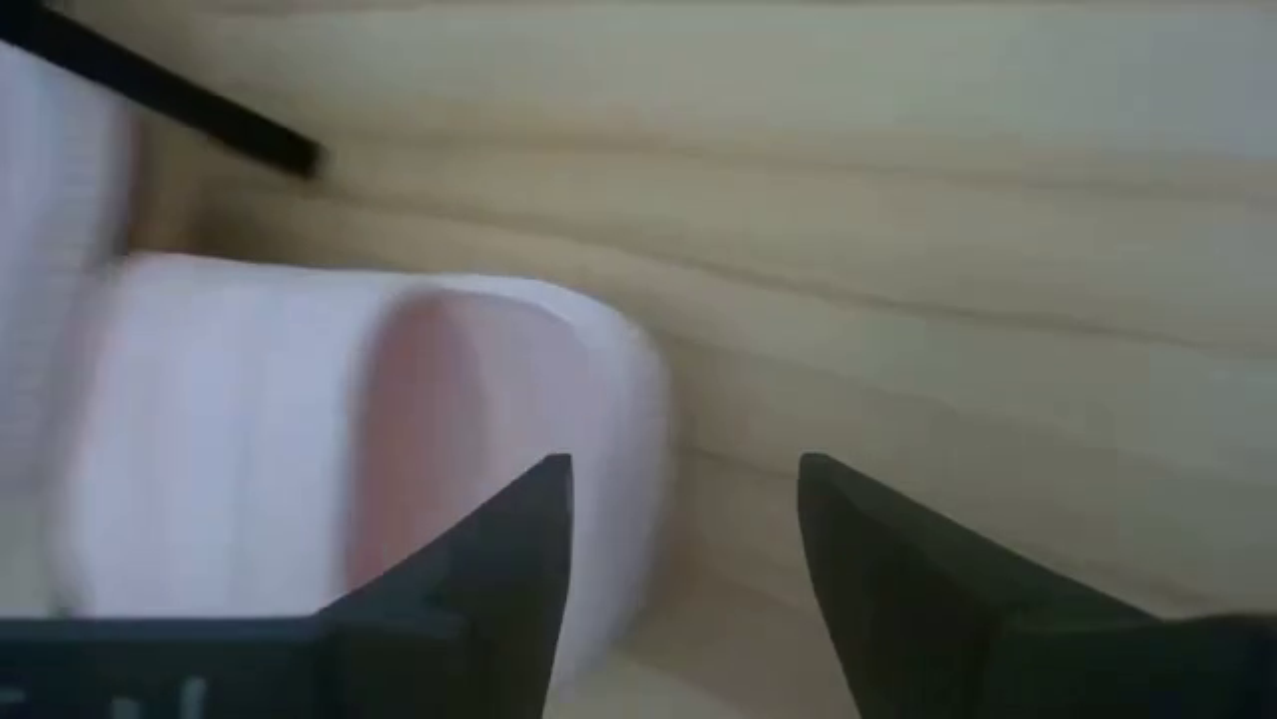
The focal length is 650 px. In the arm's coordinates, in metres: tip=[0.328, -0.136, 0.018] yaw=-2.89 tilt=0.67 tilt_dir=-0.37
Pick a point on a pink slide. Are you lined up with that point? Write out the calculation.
Pink slide: at (360, 440)
Going straight down, the gripper lands at: (765, 455)
Offset right in the image: about -0.067 m
Offset up in the image: about 0.003 m
Image right, in the arm's axes = (cos(yaw), sin(yaw)) = (cos(-2.89), sin(-2.89)) = (-0.969, -0.249)
Image up, in the arm's axes = (-sin(yaw), cos(yaw)) = (0.249, -0.969)
Move = offset right * image right + offset up * image up = -0.067 * (-0.969, -0.249) + 0.003 * (0.249, -0.969) = (0.066, 0.014) m
New position = tip + move = (0.328, -0.136) + (0.066, 0.014) = (0.394, -0.122) m
Length of the move = sqrt(0.066^2 + 0.014^2) = 0.067 m
Lined up (within 0.02 m)? 0.067 >= 0.02, so no
